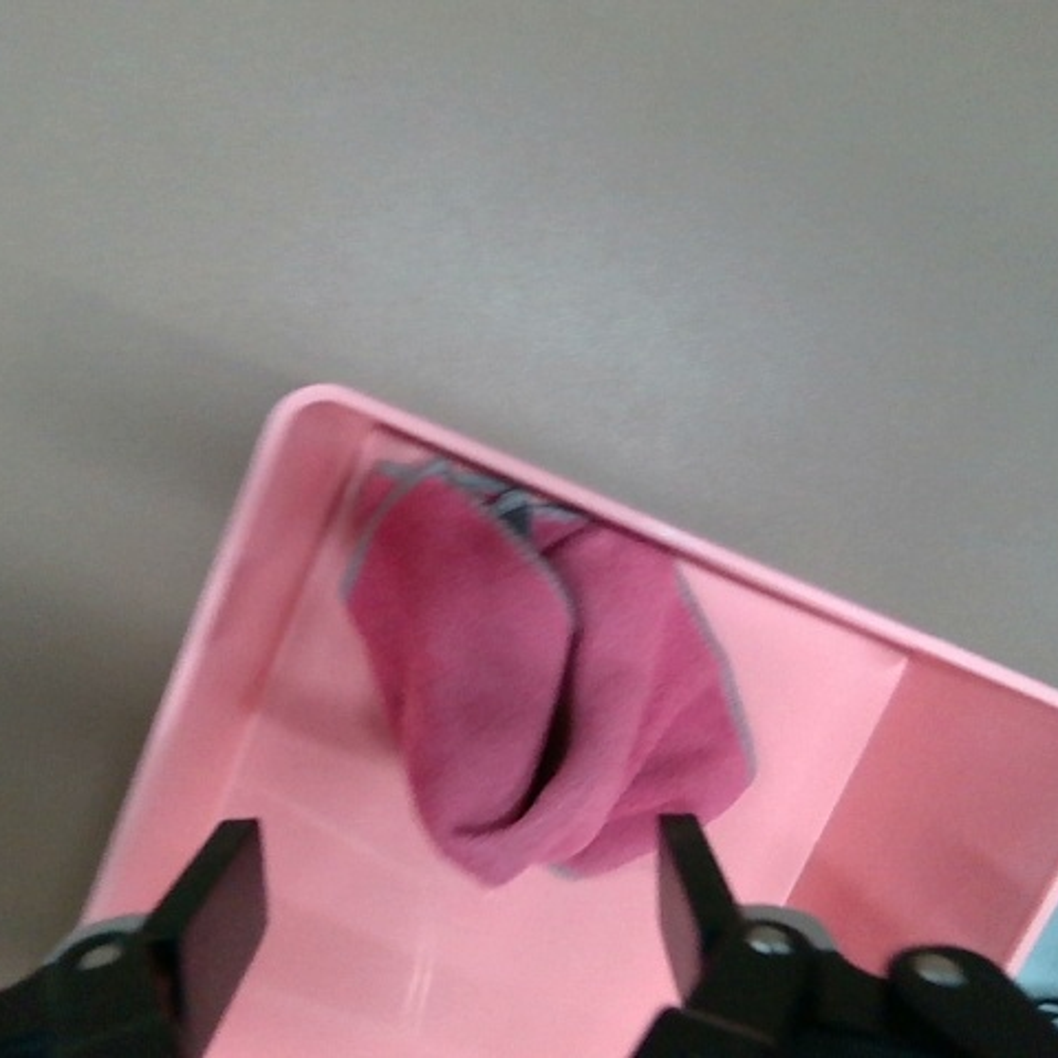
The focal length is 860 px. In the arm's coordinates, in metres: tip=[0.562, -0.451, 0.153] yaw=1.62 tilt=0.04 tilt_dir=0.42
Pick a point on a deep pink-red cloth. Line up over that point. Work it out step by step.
Deep pink-red cloth: pixel (554, 682)
Spot straight below the gripper: (474, 693)
Gap right in the picture ≈ 0.024 m
Gap up in the picture ≈ -0.001 m
Picture right, in the arm's axes = (cos(yaw), sin(yaw)) = (cos(1.62), sin(1.62)) = (-0.049, 0.999)
Picture up, in the arm's axes = (-sin(yaw), cos(yaw)) = (-0.999, -0.049)
Move = gap right * picture right + gap up * picture up = 0.024 * (-0.049, 0.999) + (-0.001) * (-0.999, -0.049) = (0.000, 0.024) m
New position = tip + move = (0.562, -0.451) + (0.000, 0.024) = (0.562, -0.427) m
Length of the move = sqrt(0.000^2 + 0.024^2) = 0.024 m
Lined up before moving (within 0.02 m)? 0.024 >= 0.02, so no
